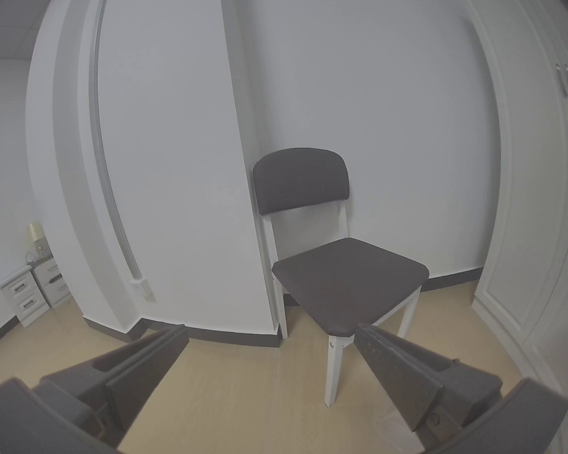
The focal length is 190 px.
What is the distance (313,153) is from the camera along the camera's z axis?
2.138 feet

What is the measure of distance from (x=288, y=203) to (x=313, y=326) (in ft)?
2.065

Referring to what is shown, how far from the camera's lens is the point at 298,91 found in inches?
27.24

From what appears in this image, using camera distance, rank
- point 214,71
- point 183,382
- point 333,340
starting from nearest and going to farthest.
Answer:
1. point 333,340
2. point 214,71
3. point 183,382

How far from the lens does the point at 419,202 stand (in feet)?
2.609

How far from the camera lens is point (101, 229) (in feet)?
2.169

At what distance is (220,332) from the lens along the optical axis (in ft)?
2.479

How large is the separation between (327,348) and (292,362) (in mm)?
168

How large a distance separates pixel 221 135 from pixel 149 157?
0.959 ft

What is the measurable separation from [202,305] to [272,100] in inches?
36.99

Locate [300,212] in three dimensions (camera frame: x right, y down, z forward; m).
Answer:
(0.073, -0.066, 0.850)

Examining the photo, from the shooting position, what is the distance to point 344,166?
0.716m

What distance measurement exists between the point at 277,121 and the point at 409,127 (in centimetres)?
59.0

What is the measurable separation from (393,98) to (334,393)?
1.140 metres

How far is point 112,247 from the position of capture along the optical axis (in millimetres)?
685

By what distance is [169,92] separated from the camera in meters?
0.469

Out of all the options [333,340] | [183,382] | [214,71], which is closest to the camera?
[333,340]

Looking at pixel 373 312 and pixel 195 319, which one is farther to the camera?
pixel 195 319

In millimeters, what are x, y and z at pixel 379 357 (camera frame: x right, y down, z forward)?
(41, 54, 63)

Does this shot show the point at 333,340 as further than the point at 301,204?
No

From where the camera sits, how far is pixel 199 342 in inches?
30.88

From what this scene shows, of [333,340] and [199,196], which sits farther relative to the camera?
[199,196]

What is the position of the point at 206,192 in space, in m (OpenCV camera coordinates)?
(-0.247, -0.115, 0.568)
